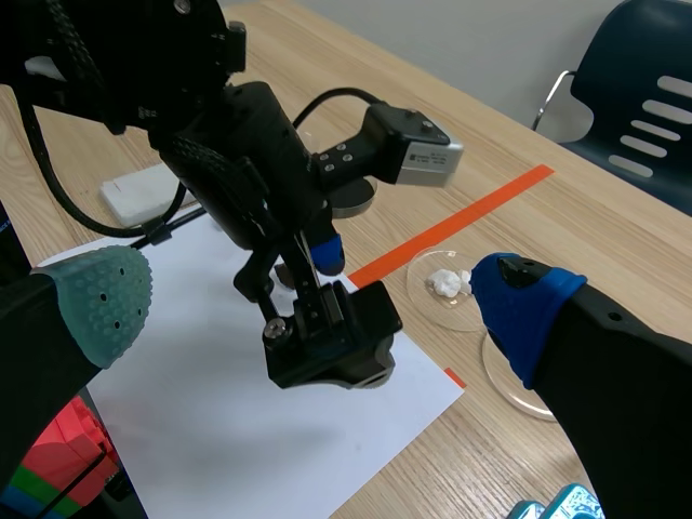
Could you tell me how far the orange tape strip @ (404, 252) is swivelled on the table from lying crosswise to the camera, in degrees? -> ~39 degrees
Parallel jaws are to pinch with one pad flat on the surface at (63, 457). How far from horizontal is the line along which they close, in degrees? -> ~19 degrees
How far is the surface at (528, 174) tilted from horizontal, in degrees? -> ~0 degrees
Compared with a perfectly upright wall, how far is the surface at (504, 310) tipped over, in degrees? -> ~2 degrees
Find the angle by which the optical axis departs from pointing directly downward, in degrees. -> ~42 degrees
